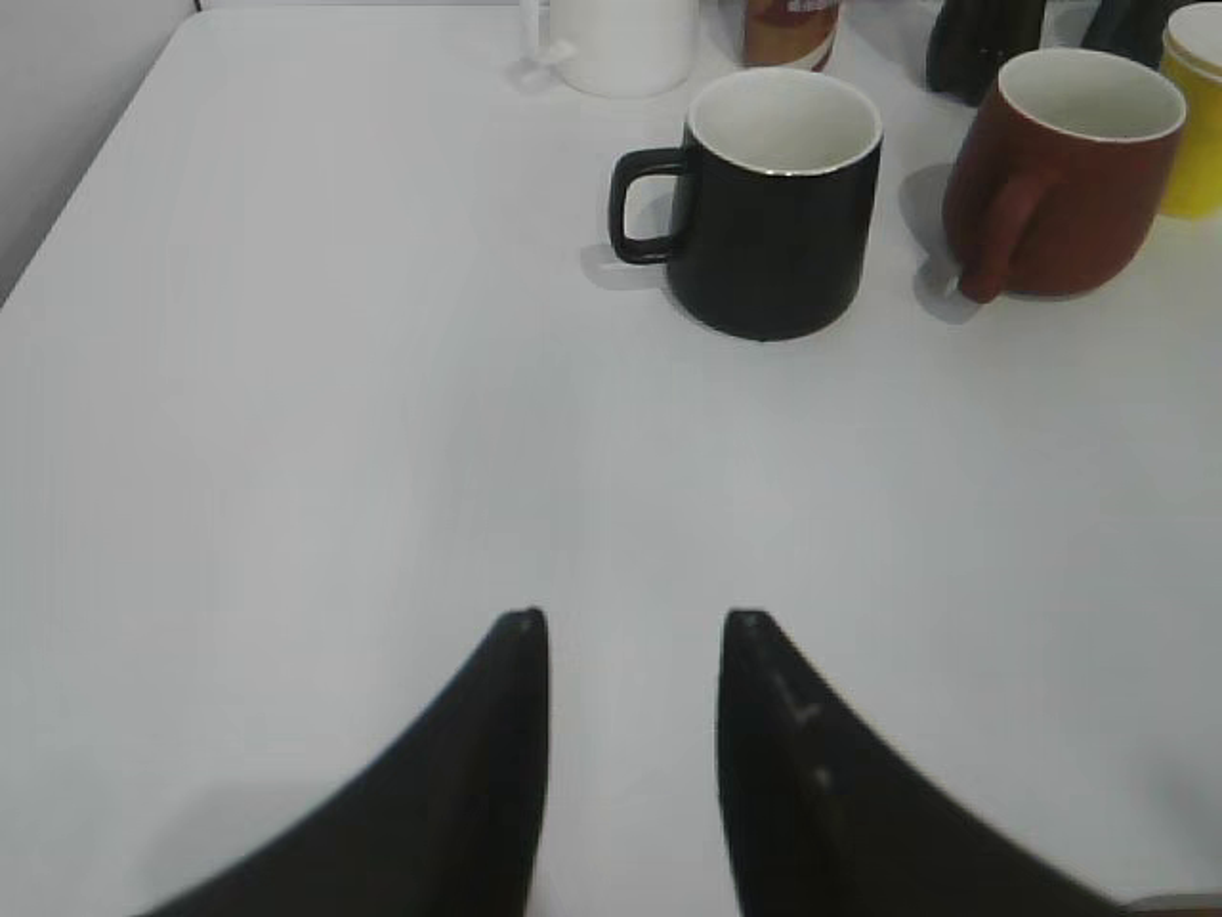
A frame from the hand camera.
Query: will need to grip the black cup at (770, 262), how wide is it
Result: Around 0.108 m.
Query: closest to cam between the black cup at (770, 262) and the yellow paper cup at (1194, 29)?
Result: The black cup.
Query: Now find how far the black cup at (770, 262) is from the yellow paper cup at (1194, 29).
Result: Around 0.250 m.
